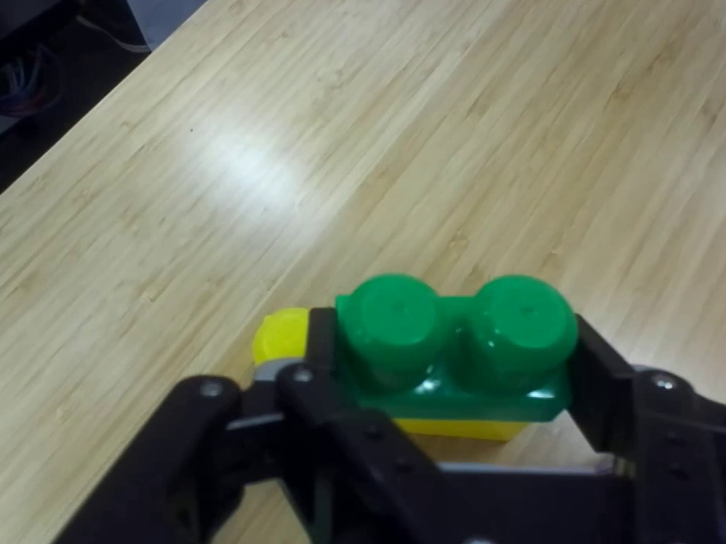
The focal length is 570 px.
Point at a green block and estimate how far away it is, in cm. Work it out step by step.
Pixel: (445, 356)
Opposite edges: (339, 347), (572, 348)
Apparent size = sqrt((572 - 339)^2 + (348 - 347)^2) = 233 px
Actual size: about 5.5 cm
Depth = focal length * actual size / apparent size = 570 * 5.5 / 233 = 13.5 cm
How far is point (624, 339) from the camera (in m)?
0.23
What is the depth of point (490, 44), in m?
0.31
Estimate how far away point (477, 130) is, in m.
0.28
